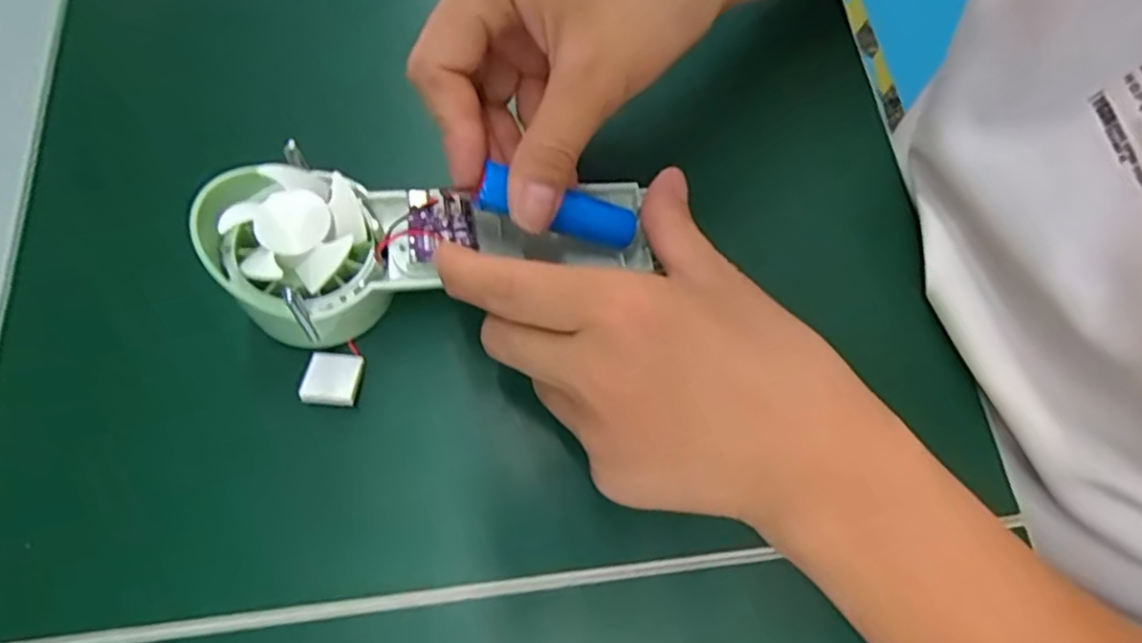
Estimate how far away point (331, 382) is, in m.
0.26
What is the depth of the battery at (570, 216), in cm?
25.9
